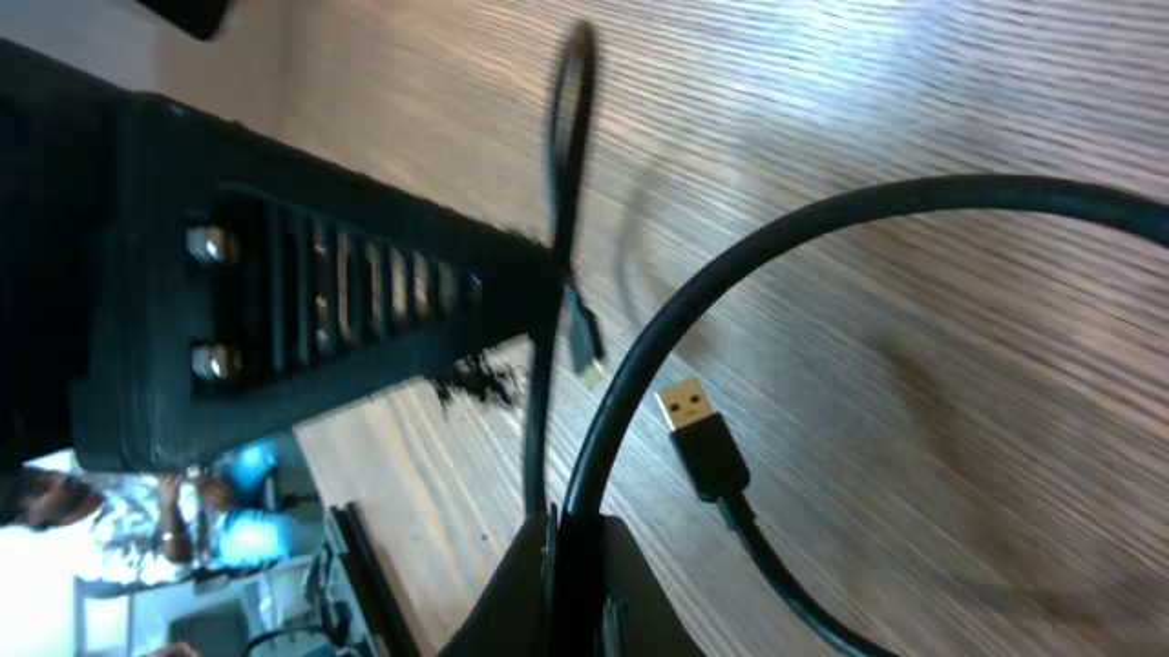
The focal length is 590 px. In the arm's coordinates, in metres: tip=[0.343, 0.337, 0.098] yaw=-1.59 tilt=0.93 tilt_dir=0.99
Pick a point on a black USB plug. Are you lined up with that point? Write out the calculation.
Black USB plug: pixel (704, 440)
Going straight down, the gripper lands at: (717, 501)
Offset right in the picture ~ -0.002 m
Offset up in the picture ~ 0.013 m
Picture right, in the arm's axes = (cos(yaw), sin(yaw)) = (cos(-1.59), sin(-1.59)) = (-0.019, -1.000)
Picture up, in the arm's axes = (-sin(yaw), cos(yaw)) = (1.000, -0.019)
Move = offset right * picture right + offset up * picture up = -0.002 * (-0.019, -1.000) + 0.013 * (1.000, -0.019) = (0.013, 0.002) m
Goal = tip + move = (0.343, 0.337) + (0.013, 0.002) = (0.356, 0.339) m
Distance to move = sqrt(0.013**2 + 0.002**2) = 0.013 m
Lined up (within 0.02 m)? 0.013 < 0.02, so yes
